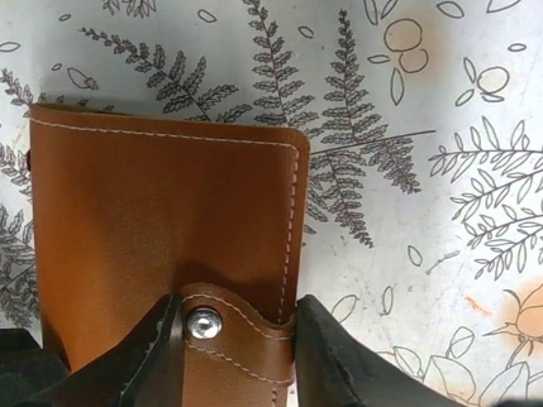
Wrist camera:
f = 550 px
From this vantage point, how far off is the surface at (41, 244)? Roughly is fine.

16 cm.

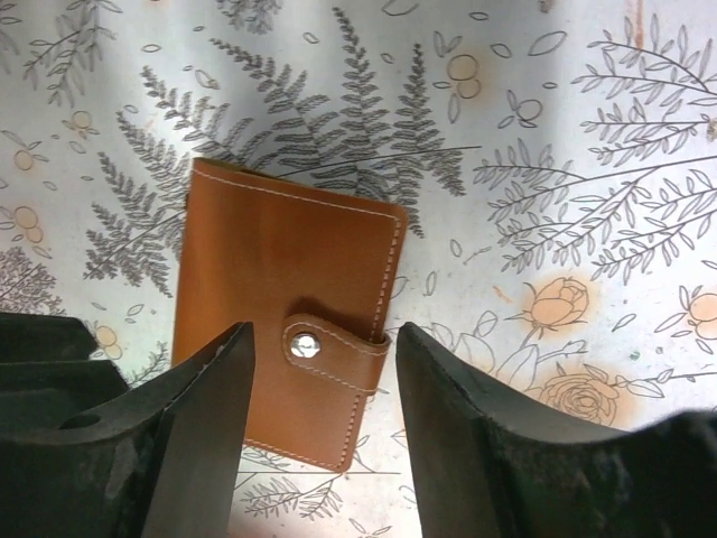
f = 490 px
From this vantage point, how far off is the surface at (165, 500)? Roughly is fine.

7 cm.

